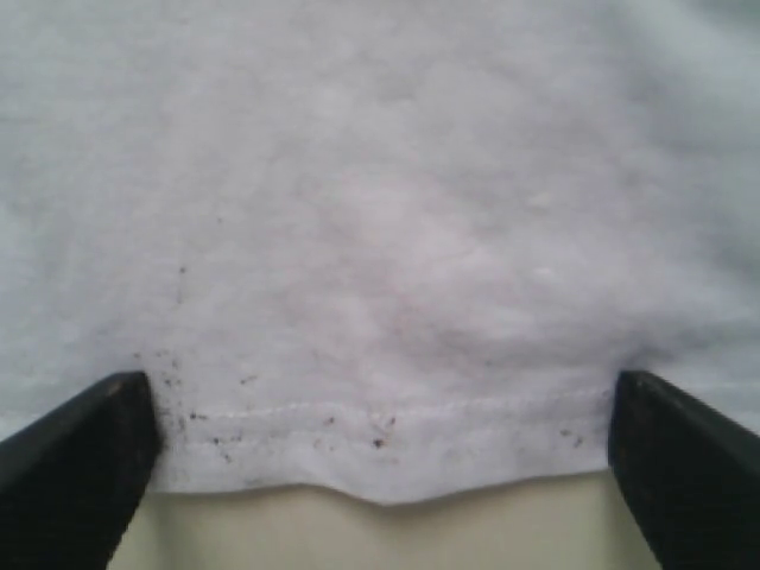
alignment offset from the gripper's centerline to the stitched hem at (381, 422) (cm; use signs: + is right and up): [-0.1, -0.4]
